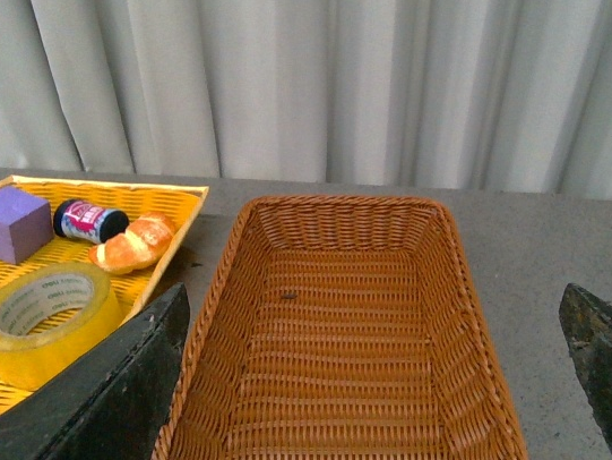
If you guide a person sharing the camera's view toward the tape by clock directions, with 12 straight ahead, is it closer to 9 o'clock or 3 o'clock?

9 o'clock

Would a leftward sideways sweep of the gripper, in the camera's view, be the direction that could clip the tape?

yes

